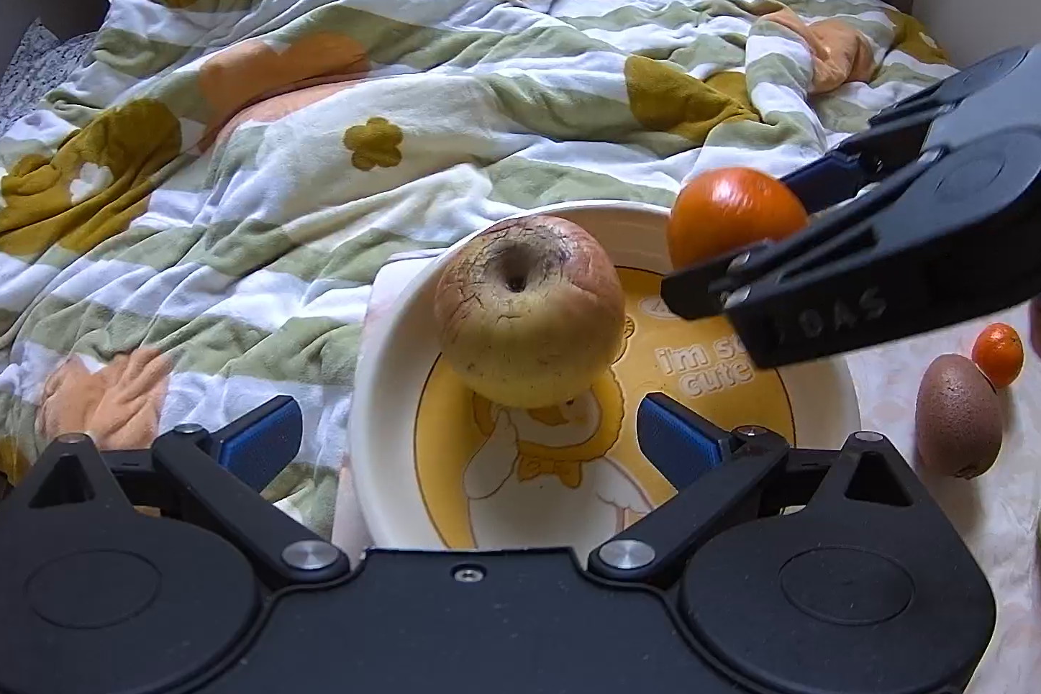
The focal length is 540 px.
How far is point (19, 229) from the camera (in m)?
0.517
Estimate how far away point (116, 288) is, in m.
0.520
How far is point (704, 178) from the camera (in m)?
0.174
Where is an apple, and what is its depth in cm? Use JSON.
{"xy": [530, 312], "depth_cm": 17.1}
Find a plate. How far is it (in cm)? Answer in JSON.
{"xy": [390, 351], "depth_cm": 20.4}
